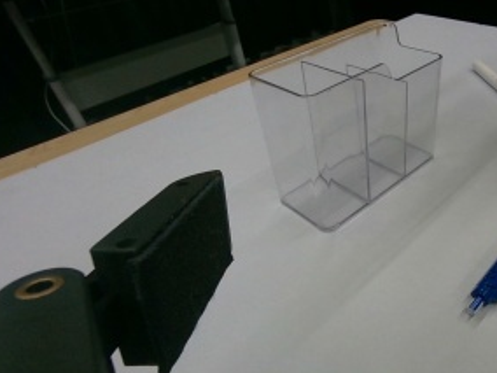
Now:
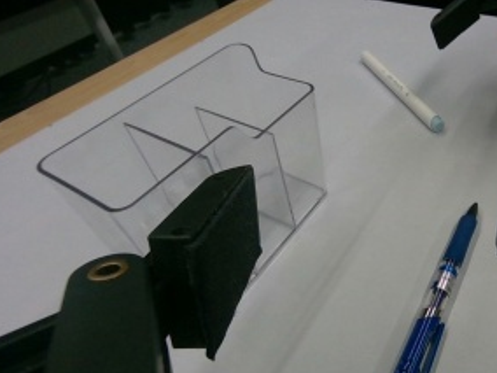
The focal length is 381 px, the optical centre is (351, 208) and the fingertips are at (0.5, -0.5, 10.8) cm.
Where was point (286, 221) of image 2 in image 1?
[397, 171]
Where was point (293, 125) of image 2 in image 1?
[420, 84]
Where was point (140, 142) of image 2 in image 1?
[308, 73]
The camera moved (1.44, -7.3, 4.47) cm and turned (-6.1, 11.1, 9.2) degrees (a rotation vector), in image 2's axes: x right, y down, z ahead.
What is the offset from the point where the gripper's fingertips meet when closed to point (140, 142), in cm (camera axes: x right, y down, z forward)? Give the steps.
Match in image 1: (308, 73)
Lens distortion: small
With the camera's turn undone = (308, 73) rotated by (6.1, -11.1, -9.2) degrees = (200, 33)
Parallax in y = 33 - 142 = -109 px
Pixels from centre = 33 - 208 = -175 px
Depth = (focal length * move down - pixels from centre * move ahead) / parallax = (381 * (-7.3) - (-175) * 4.47) / (-109) = (-2781.3 - (-782.25)) / (-109) = -1999.05 / (-109) = 18.3 cm
Right of the camera = (x - centre x) * depth / focal length = (140 - 351) * 18.3 / 381 = -10.1 cm
Down from the camera = (y - centre y) * depth / focal length = (142 - 208) * 18.3 / 381 = -3.2 cm
From the fingertips = (right, down, depth) - fingertips = (-10.1, -3.2, 18.3) - (0.5, -0.5, 10.8) = (-10.6, -2.7, 7.5) cm
Would the fingertips close on that exact spot? no
